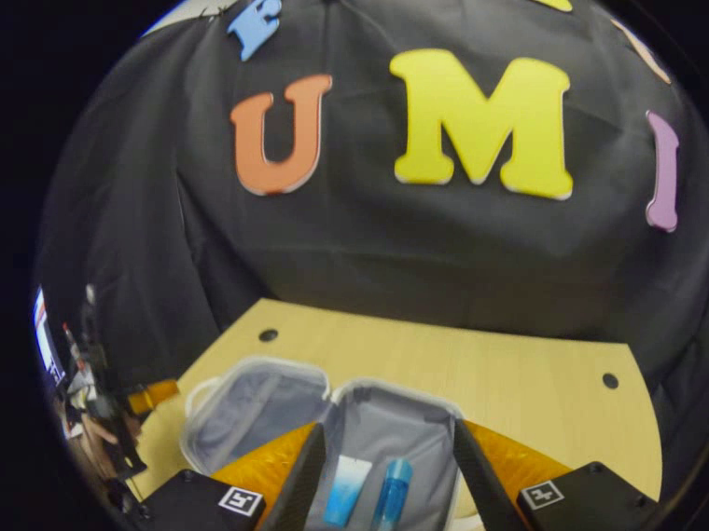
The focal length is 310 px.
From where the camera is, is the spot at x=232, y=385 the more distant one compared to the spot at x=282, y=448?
Yes.
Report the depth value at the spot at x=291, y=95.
The depth is 0.564m.
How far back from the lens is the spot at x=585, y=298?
About 0.542m from the camera.
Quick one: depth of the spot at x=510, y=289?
Depth: 0.606m.
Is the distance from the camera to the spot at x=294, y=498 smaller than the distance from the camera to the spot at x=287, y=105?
Yes.
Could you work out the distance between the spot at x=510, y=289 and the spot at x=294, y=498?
It's about 0.647m.
